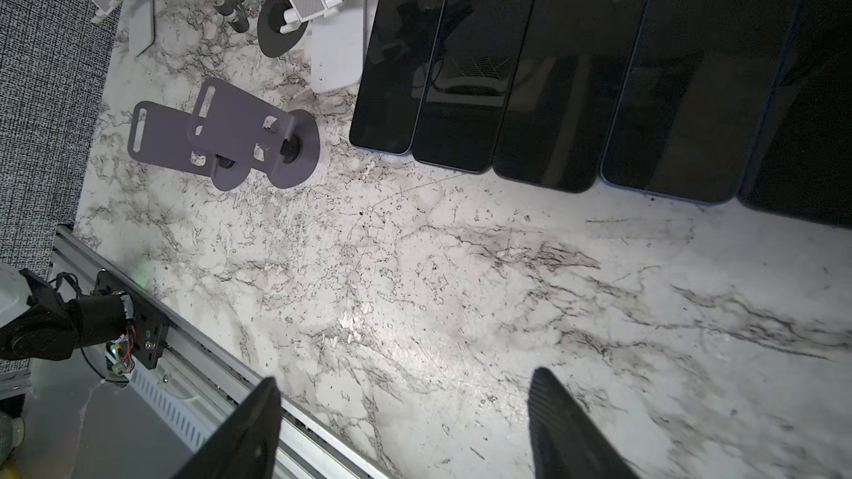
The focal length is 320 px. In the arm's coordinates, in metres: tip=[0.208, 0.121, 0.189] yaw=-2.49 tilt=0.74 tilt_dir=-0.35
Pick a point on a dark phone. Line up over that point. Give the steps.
Dark phone: at (586, 12)
Where the gripper would land: (482, 311)
Error right in the image ≈ 0.085 m
Error up in the image ≈ 0.203 m
Image right, in the arm's axes = (cos(yaw), sin(yaw)) = (cos(-2.49), sin(-2.49)) = (-0.795, -0.606)
Image up, in the arm's axes = (-sin(yaw), cos(yaw)) = (0.606, -0.795)
Move = error right × image right + error up × image up = 0.085 × (-0.795, -0.606) + 0.203 × (0.606, -0.795) = (0.055, -0.213) m
New position = tip + move = (0.208, 0.121) + (0.055, -0.213) = (0.263, -0.092) m
Distance to move = √(0.055² + (-0.213)²) = 0.220 m
Lined up to begin with (within 0.02 m)? 0.220 ≥ 0.02, so no
